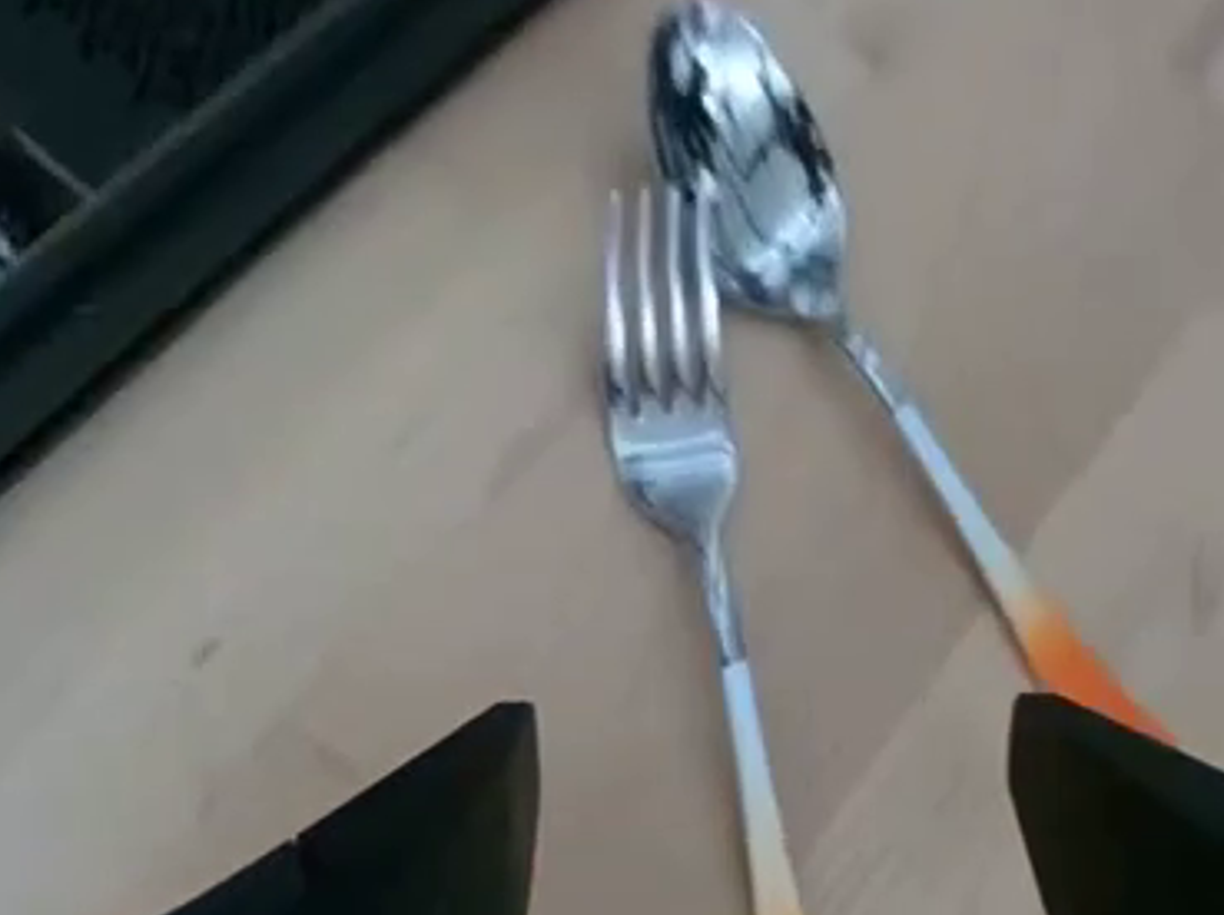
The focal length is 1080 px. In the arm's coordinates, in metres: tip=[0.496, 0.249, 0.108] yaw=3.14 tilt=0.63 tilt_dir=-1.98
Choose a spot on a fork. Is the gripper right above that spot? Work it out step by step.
Fork: pixel (668, 399)
Spot straight below the gripper: (575, 758)
Error right in the image: about 0.016 m
Error up in the image: about 0.070 m
Image right, in the arm's axes = (cos(yaw), sin(yaw)) = (cos(3.14), sin(3.14)) = (-1.000, 0.002)
Image up, in the arm's axes = (-sin(yaw), cos(yaw)) = (-0.002, -1.000)
Move = error right * image right + error up * image up = 0.016 * (-1.000, 0.002) + 0.070 * (-0.002, -1.000) = (-0.016, -0.070) m
New position = tip + move = (0.496, 0.249) + (-0.016, -0.070) = (0.480, 0.179) m
Distance to move = sqrt((-0.016)^2 + (-0.070)^2) = 0.072 m
Lined up (within 0.02 m)? 0.072 >= 0.02, so no
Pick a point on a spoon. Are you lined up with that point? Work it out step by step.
Spoon: pixel (734, 130)
Spot straight below the gripper: (575, 758)
Error right in the image: about 0.023 m
Error up in the image: about 0.118 m
Image right, in the arm's axes = (cos(yaw), sin(yaw)) = (cos(3.14), sin(3.14)) = (-1.000, 0.002)
Image up, in the arm's axes = (-sin(yaw), cos(yaw)) = (-0.002, -1.000)
Move = error right * image right + error up * image up = 0.023 * (-1.000, 0.002) + 0.118 * (-0.002, -1.000) = (-0.023, -0.118) m
New position = tip + move = (0.496, 0.249) + (-0.023, -0.118) = (0.473, 0.131) m
Distance to move = sqrt((-0.023)^2 + (-0.118)^2) = 0.120 m
Lined up (within 0.02 m)? 0.120 >= 0.02, so no
